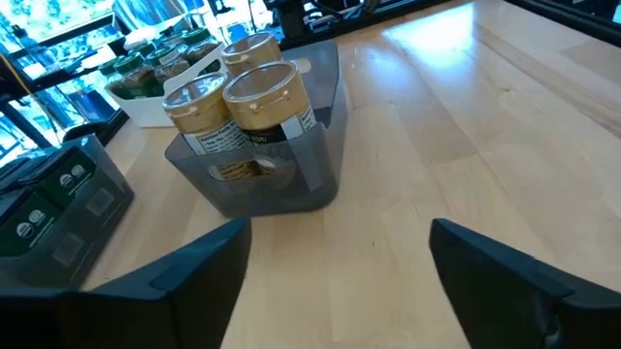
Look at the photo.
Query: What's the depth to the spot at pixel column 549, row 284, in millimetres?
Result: Approximately 62 mm.
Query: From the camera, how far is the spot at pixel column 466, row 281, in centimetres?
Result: Around 8.7 cm.
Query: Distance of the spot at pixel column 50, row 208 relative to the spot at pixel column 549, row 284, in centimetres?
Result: ~37.0 cm
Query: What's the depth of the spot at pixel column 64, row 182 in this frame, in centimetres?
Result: 30.7 cm from the camera.
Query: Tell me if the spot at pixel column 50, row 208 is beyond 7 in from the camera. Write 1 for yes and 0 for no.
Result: 1
